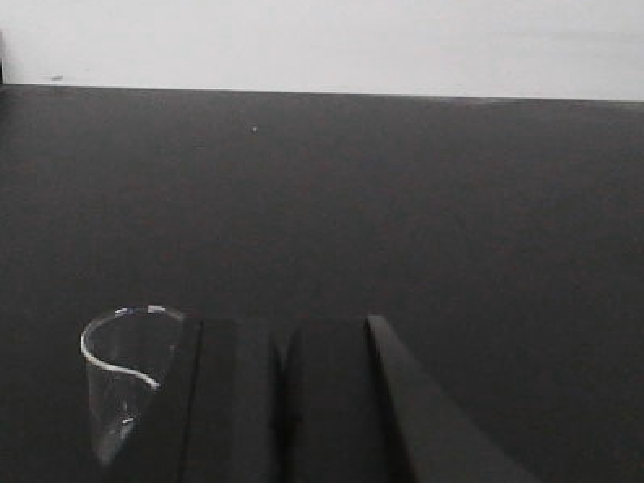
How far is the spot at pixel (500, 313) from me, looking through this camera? Roughly 480 millimetres from the viewpoint.
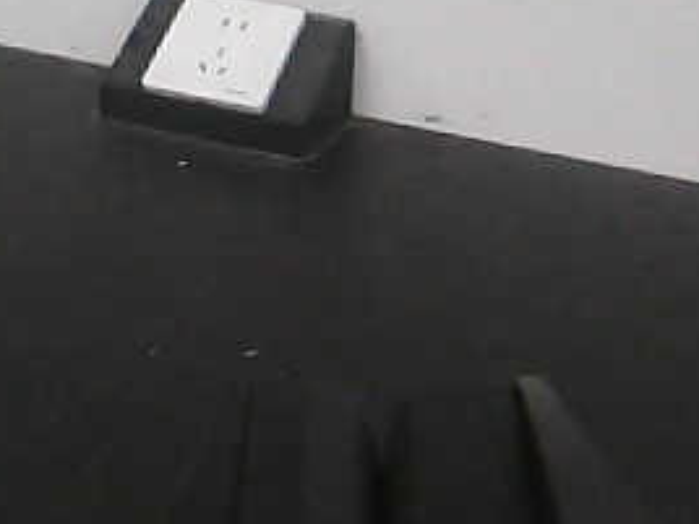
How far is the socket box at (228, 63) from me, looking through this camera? Roughly 815 millimetres from the viewpoint.
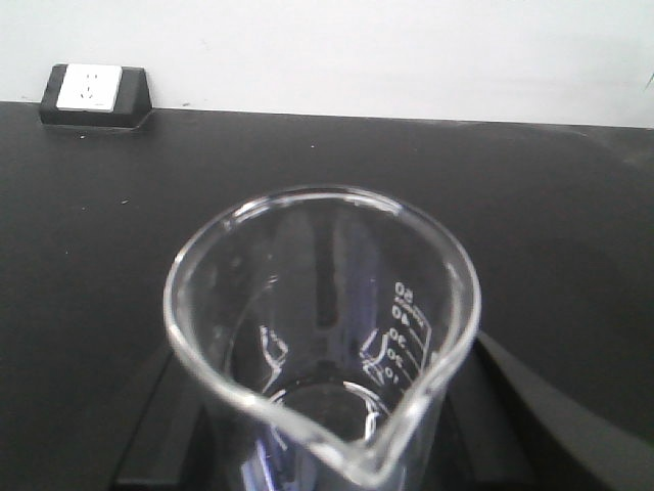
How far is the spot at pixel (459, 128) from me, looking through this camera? Roughly 843 millimetres from the viewpoint.
